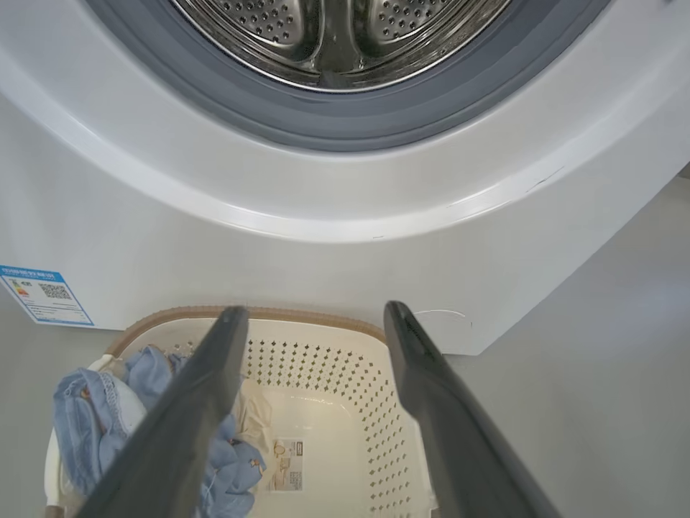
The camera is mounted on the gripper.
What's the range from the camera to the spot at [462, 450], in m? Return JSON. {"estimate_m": 0.065}
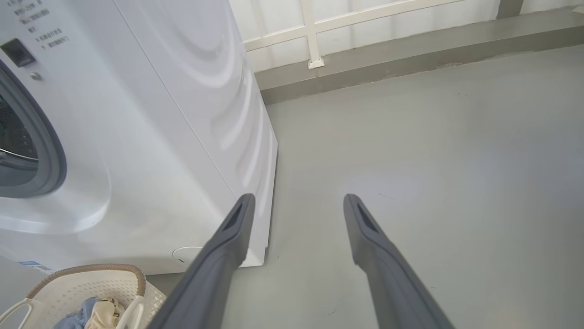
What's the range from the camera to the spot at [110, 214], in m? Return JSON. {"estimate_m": 0.320}
